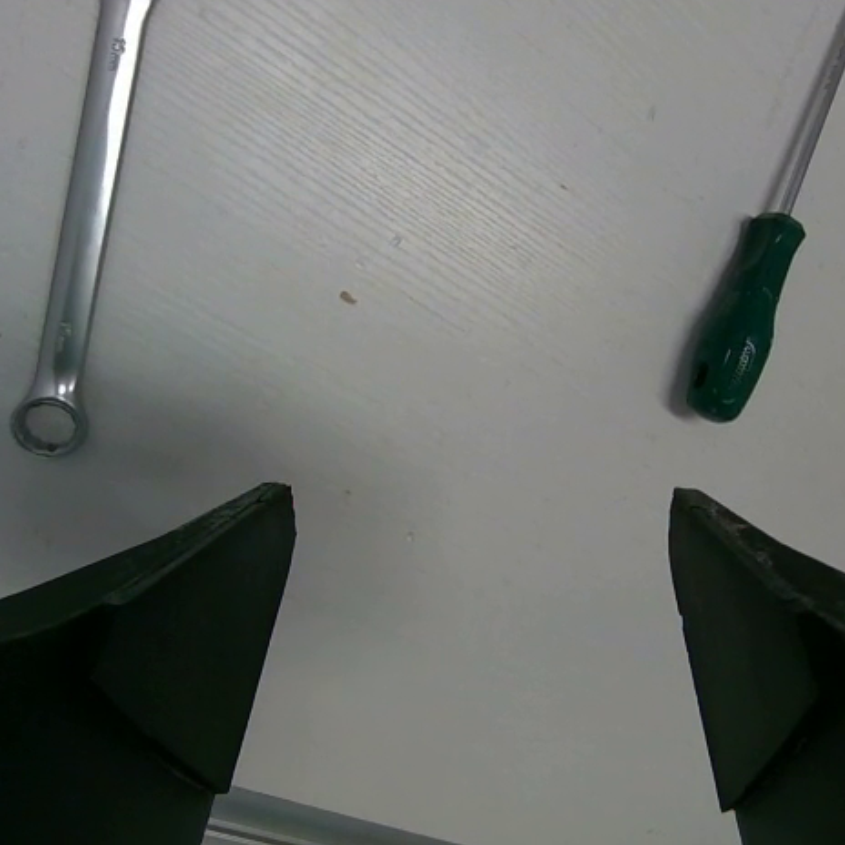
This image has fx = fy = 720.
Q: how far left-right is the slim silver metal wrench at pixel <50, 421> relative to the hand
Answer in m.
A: About 0.154 m to the left.
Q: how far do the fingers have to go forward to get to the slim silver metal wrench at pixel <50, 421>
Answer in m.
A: About 0.074 m.
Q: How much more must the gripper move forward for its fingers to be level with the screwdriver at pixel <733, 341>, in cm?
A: Something like 14.9 cm.
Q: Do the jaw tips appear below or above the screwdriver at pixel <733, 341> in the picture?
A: In the picture, the jaw tips are below the screwdriver at pixel <733, 341>.
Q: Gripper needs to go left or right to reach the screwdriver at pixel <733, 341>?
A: It's right for the screwdriver at pixel <733, 341>.
